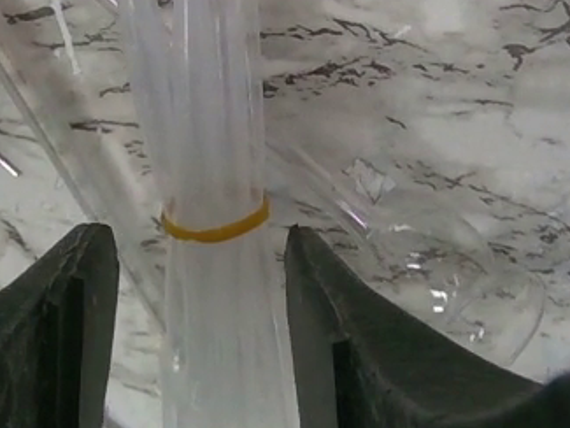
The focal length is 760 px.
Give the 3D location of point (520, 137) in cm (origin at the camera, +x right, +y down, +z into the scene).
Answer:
(5.1, -1.7, 17.1)

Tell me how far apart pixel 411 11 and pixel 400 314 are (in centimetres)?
8.3

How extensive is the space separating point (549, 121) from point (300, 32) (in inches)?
2.26

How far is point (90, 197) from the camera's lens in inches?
7.32

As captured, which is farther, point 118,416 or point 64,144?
point 118,416

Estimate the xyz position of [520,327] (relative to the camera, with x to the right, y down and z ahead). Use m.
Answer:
(0.056, 0.027, 0.191)

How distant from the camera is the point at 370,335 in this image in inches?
3.64

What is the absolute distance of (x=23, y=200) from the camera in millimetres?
188

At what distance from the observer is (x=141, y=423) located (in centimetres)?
21.4

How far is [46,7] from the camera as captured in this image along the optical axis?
167mm

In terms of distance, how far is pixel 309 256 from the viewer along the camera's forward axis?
0.124 meters

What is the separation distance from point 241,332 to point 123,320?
32mm

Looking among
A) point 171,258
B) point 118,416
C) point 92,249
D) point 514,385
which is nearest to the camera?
point 514,385

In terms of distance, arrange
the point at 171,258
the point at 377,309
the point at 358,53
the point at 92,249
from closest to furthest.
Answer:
the point at 377,309 → the point at 92,249 → the point at 358,53 → the point at 171,258

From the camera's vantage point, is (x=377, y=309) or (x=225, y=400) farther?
(x=225, y=400)

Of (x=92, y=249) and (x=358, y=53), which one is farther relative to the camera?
(x=358, y=53)

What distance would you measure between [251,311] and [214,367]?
0.019 metres

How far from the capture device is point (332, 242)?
0.609 feet

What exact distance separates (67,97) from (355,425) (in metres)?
0.128

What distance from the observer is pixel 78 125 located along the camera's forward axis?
0.585ft

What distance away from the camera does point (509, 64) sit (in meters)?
0.164

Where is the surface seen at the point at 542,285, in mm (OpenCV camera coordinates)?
(60, 16, 186)

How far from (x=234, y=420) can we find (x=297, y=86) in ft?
0.303
